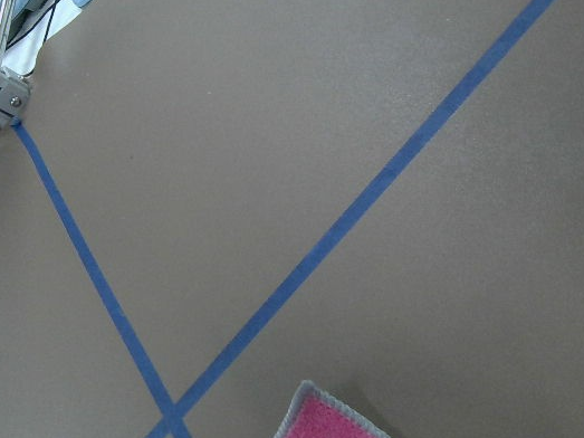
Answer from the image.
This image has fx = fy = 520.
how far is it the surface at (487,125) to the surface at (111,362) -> 27 cm
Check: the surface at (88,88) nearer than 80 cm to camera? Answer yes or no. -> yes
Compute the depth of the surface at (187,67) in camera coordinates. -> 41 cm
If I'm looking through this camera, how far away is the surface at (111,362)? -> 34 cm
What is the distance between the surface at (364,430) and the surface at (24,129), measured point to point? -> 44 cm
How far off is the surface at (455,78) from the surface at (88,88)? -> 34 cm
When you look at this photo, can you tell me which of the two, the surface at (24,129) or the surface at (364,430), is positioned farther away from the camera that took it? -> the surface at (24,129)
